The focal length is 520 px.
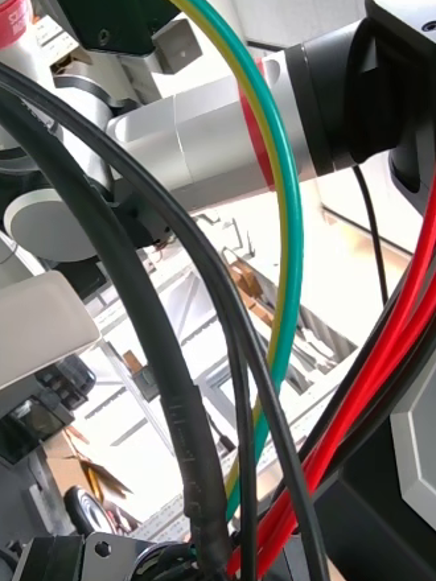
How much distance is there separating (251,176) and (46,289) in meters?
0.835

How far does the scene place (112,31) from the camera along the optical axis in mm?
140

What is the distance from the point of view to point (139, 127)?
1.204ft

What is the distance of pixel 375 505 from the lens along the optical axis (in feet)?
0.564

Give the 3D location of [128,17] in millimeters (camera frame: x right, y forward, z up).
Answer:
(-24, 139, 72)

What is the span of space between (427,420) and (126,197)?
0.837ft

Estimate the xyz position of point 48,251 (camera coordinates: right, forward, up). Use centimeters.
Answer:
(-12.5, 37.7, 2.9)

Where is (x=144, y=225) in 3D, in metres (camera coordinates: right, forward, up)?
(-0.053, 0.373, 0.047)

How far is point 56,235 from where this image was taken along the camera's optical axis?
1.203 ft

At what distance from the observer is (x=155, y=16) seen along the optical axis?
14.2 cm

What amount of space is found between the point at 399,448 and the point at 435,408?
0.059 ft

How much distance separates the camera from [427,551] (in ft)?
0.516

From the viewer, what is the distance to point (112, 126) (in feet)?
1.236

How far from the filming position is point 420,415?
0.170 m

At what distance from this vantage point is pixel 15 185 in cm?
34.5
